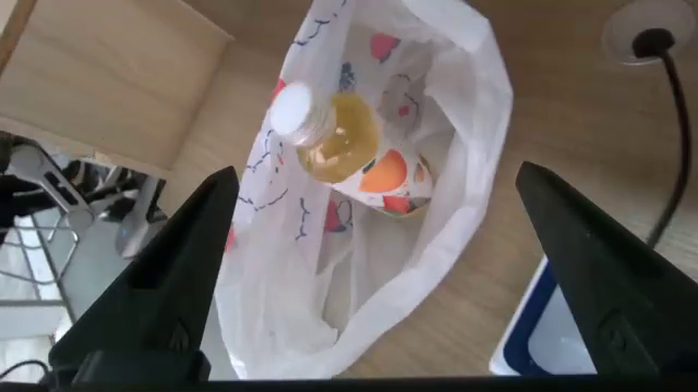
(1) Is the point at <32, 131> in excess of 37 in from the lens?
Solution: nope
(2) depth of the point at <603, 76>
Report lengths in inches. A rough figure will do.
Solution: 11 in
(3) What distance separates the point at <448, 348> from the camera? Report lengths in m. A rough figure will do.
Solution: 0.29 m
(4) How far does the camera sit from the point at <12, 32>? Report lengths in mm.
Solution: 438 mm
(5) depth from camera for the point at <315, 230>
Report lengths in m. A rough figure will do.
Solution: 0.36 m
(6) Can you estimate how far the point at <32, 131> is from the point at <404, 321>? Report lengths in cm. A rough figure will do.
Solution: 56 cm
